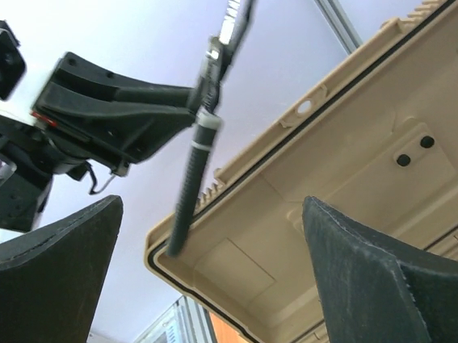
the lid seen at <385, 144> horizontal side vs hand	Right.
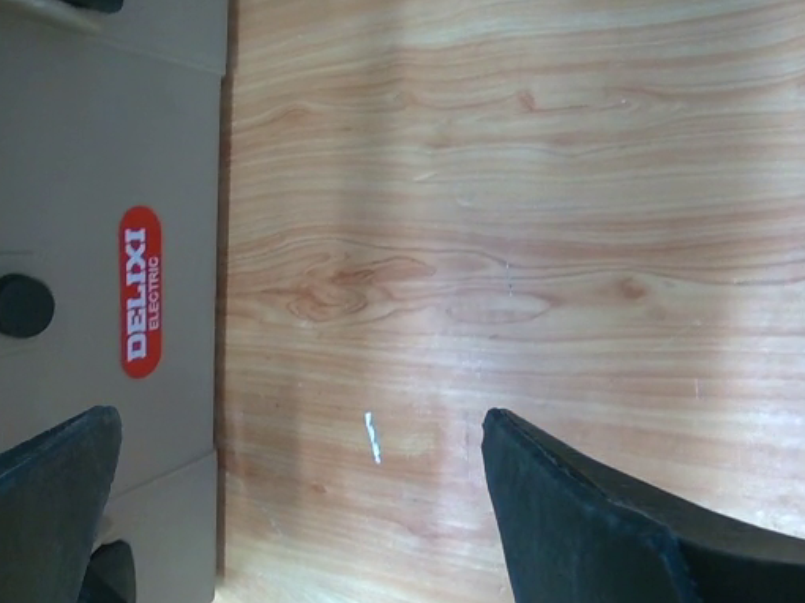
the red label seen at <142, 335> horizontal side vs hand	Left.
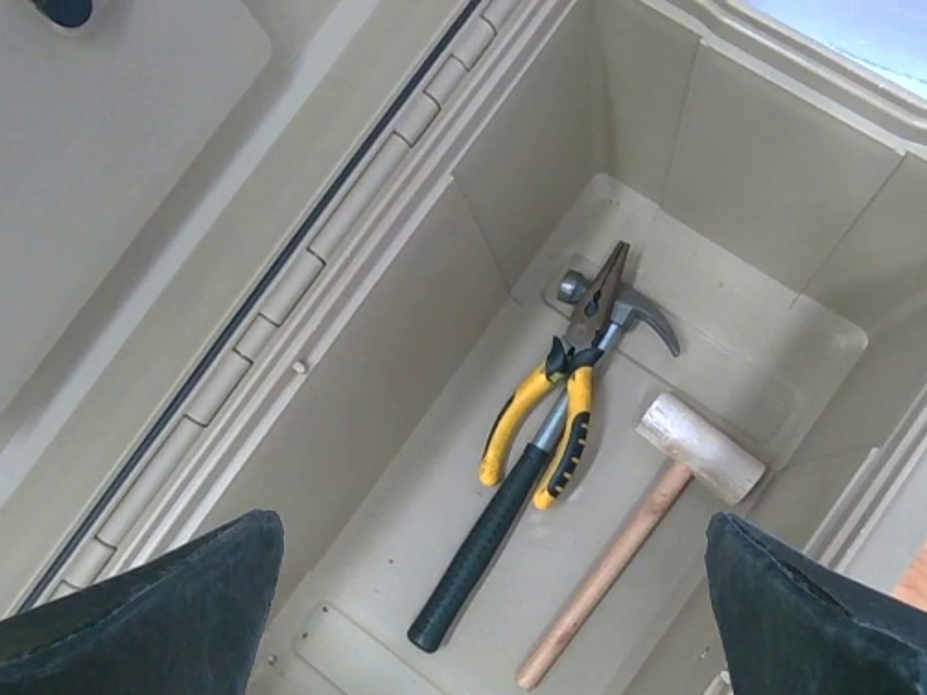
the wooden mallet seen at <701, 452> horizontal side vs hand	Right.
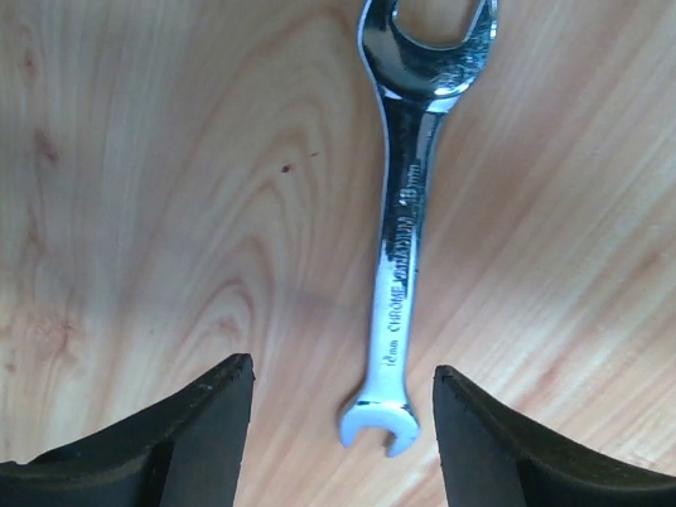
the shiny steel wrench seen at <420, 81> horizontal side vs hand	Right.
